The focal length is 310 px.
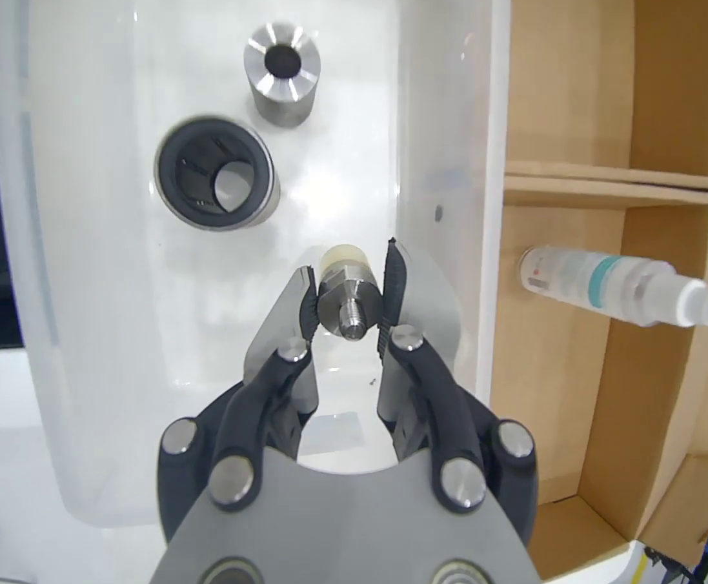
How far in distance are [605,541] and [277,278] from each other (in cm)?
39.1

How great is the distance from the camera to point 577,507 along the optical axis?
1.034 feet

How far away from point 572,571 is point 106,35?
538 millimetres

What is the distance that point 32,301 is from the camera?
0.194m

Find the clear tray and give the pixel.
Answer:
[16,197]

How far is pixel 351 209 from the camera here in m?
0.218

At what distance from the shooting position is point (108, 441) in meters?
0.229

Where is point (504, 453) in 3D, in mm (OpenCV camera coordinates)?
(33, 36, 68)

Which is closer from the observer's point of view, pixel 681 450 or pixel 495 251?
pixel 495 251

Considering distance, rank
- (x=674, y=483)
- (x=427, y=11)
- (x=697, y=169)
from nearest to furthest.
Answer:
(x=427, y=11) → (x=697, y=169) → (x=674, y=483)

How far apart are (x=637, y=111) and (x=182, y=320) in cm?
40.5

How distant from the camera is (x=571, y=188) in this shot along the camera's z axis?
0.560 feet

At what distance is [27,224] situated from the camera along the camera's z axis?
18.3cm

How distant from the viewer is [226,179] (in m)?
0.196

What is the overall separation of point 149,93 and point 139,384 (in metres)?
0.194

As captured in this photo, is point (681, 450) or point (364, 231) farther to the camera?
point (681, 450)

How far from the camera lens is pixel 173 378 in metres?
0.226

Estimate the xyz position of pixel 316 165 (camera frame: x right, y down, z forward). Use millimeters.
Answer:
(-26, -87, 206)
